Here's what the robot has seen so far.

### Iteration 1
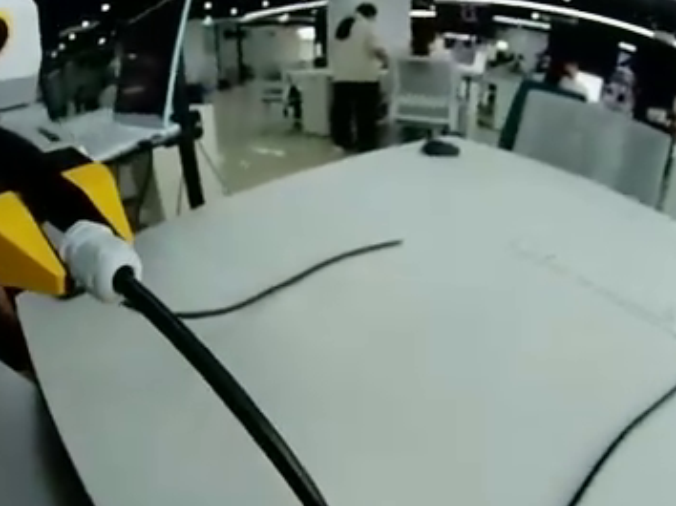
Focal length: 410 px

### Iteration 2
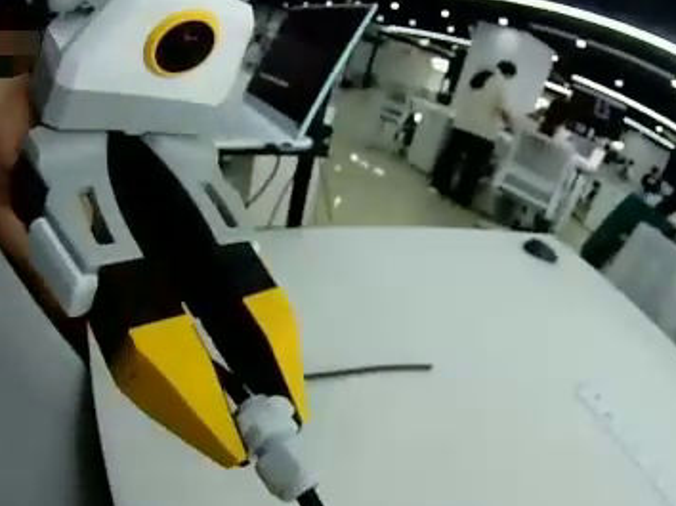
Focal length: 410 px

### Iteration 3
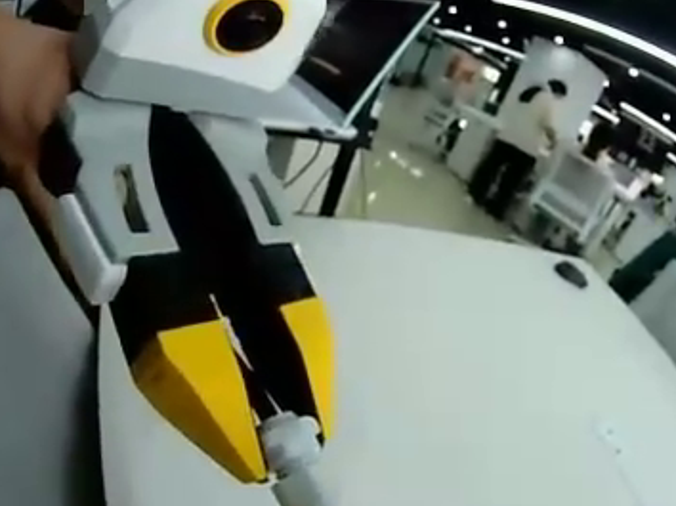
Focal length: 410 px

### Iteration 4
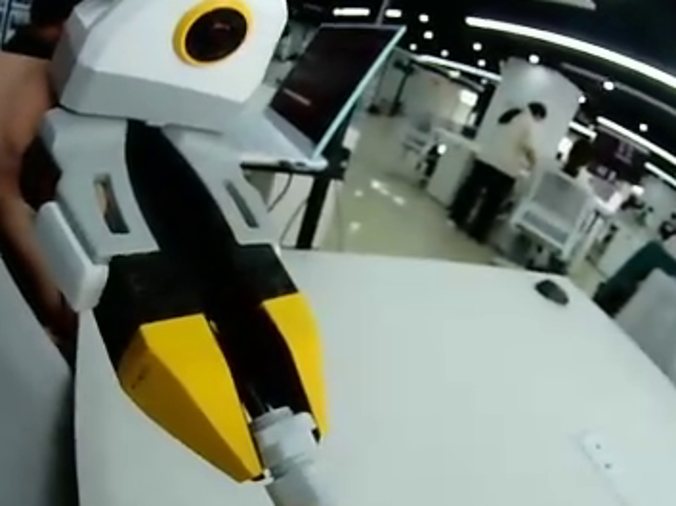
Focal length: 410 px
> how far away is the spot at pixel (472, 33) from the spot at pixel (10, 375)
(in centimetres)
619.2 centimeters
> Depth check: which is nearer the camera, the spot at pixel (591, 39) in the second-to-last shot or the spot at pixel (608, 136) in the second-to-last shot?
the spot at pixel (608, 136) in the second-to-last shot
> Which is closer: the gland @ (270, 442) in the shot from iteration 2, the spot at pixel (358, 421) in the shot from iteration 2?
the gland @ (270, 442) in the shot from iteration 2
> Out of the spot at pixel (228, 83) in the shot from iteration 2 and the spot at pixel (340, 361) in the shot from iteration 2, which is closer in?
the spot at pixel (228, 83) in the shot from iteration 2
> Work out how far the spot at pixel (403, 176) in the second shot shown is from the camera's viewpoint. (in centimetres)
393.9 centimeters
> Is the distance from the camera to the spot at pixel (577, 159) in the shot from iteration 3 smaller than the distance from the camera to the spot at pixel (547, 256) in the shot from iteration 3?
no
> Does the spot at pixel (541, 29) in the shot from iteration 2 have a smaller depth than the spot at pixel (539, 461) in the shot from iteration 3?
no
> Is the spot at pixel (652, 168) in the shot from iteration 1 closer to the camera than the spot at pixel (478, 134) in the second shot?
yes
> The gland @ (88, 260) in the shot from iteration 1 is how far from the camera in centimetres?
10.3 centimeters
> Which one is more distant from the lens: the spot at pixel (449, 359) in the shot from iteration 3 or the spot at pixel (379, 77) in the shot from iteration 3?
the spot at pixel (379, 77) in the shot from iteration 3
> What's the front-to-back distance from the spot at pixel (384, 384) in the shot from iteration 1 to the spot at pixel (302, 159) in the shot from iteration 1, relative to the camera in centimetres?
328.7 centimeters
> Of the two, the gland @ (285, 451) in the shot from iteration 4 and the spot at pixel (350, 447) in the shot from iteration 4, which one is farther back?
the spot at pixel (350, 447) in the shot from iteration 4
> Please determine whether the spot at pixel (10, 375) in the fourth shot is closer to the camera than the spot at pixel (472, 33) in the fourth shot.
yes
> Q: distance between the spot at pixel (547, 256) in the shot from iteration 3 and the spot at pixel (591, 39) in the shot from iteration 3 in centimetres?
514.1 centimeters
